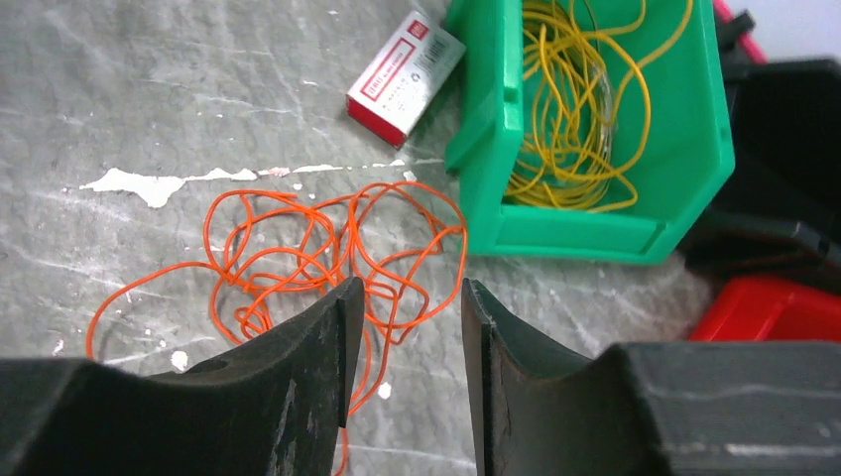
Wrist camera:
[request] distance camera the green bin
Use centimetres. Number only.
[reply] 21.9
[request] In the real world, how wide is the small red-and-white box, in centimetres? Number only.
[reply] 3.7
[request] Range to the small red-and-white box, in centimetres? Number only.
[reply] 22.9
[request] In three-dimensional space, how far apart are the small red-and-white box at (398, 84) and the green bin at (681, 171), in centimetres? Number only.
[reply] 15.4
